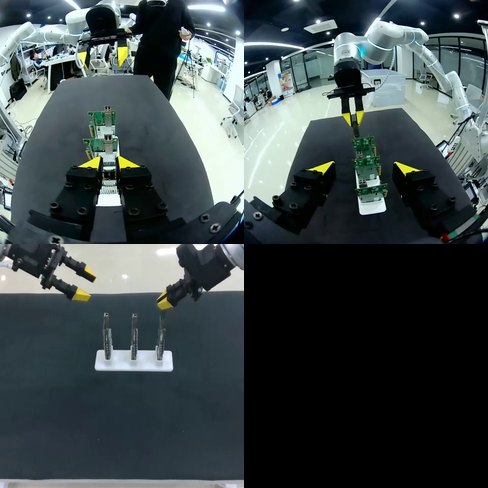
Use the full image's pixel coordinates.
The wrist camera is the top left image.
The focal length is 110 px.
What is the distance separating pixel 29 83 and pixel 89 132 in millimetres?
3862

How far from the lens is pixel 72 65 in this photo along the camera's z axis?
2056 mm

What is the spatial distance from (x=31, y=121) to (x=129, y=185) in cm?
207.4

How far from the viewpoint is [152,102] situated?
51.5 cm

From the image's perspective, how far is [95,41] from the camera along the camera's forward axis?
204mm

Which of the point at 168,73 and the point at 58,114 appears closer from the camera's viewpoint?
the point at 58,114

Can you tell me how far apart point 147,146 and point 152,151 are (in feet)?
0.08

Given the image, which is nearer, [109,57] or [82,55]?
[82,55]

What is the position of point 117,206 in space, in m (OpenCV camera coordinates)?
(-0.007, 0.217, 0.212)

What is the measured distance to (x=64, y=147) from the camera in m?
0.33

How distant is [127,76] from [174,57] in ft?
1.58

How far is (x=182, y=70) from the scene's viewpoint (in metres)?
2.55

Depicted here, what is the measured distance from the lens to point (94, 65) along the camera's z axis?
217.2 cm

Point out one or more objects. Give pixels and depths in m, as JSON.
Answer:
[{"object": "optical module", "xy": [107, 177], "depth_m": 0.096}]

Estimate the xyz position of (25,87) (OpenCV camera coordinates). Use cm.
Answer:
(-281.0, -100.4, 208.5)

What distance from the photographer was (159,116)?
0.44 meters

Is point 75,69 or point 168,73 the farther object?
point 75,69

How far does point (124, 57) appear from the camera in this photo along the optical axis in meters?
0.18
